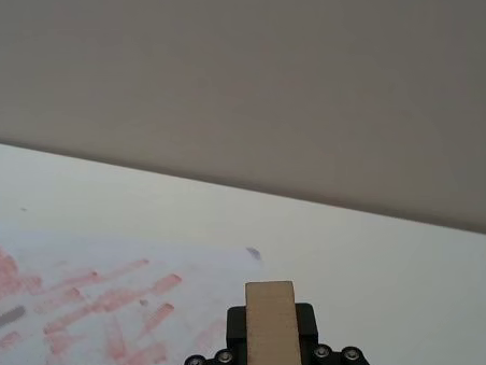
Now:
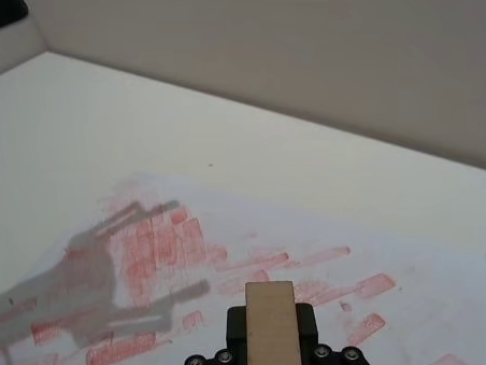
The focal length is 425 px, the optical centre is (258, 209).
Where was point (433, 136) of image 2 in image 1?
[210, 168]
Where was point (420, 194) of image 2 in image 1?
[201, 212]
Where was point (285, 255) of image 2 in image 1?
[93, 273]
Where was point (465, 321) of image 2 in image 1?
[230, 295]
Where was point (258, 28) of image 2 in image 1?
[58, 88]
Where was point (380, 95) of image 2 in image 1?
[166, 139]
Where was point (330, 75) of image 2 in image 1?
[125, 126]
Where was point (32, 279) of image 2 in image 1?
out of view
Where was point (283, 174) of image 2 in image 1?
[91, 210]
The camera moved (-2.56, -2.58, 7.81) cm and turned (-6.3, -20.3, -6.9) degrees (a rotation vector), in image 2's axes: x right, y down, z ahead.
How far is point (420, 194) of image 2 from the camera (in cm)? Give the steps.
Same point in image 1: (201, 212)
Lens distortion: small
Corrected for the turn = (201, 212) rotated by (6.3, 20.3, 6.9) degrees = (356, 167)
Shift in x = 356 - 420 = -64 px
Pixels from centre = 356 - 258 = 98 px
Depth = (focal length × move right - pixels from centre × move ahead) / shift = (425 × (-2.56) - 98 × 7.81) / (-64) = (-1088 - 765.38) / (-64) = -1853.38 / (-64) = 29.0 cm
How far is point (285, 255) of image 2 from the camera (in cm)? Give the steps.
Same point in image 1: (93, 273)
Lens distortion: small
Corrected for the turn = (93, 273) rotated by (6.3, 20.3, 6.9) degrees = (248, 213)
Shift in y = 213 - 255 = -42 px
Pixels from centre = 213 - 209 = 4 px
Depth = (focal length × move down - pixels from centre × move ahead) / shift = (425 × (-2.58) - 4 × 7.81) / (-42) = (-1096.5 - 31.24) / (-42) = -1127.74 / (-42) = 26.9 cm
